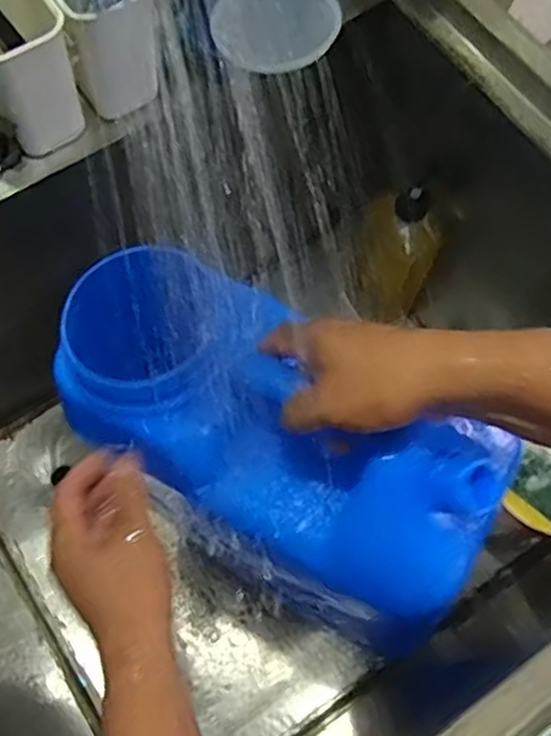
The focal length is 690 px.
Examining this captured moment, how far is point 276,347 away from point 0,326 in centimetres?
56.3

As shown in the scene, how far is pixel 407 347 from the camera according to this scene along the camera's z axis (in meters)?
0.361

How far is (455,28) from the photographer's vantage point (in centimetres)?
65.4

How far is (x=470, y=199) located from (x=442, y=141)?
17.8 cm

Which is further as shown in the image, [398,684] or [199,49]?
[398,684]

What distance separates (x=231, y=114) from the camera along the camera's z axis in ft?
2.074

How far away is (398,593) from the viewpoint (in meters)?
0.458

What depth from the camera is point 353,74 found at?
0.728m

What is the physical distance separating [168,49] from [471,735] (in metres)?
0.572

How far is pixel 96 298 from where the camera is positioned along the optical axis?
0.466m

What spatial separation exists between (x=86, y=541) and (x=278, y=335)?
17.4cm

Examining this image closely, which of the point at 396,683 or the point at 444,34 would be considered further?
the point at 396,683

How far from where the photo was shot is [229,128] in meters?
0.635

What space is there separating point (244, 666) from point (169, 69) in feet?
2.108

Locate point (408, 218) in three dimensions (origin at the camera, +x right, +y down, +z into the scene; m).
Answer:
(0.145, -0.164, 0.774)

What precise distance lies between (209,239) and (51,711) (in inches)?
22.33

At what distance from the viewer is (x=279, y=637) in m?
0.822

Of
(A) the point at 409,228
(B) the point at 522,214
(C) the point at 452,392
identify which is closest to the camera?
(C) the point at 452,392

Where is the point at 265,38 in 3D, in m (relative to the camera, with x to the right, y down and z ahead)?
(-0.009, -0.285, 0.614)

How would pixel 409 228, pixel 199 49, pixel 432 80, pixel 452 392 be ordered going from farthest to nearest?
1. pixel 409 228
2. pixel 432 80
3. pixel 199 49
4. pixel 452 392

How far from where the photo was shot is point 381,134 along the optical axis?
0.745 meters

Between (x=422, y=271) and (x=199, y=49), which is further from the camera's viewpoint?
(x=422, y=271)

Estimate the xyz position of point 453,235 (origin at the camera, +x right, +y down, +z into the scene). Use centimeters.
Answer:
(22.3, -16.6, 88.7)
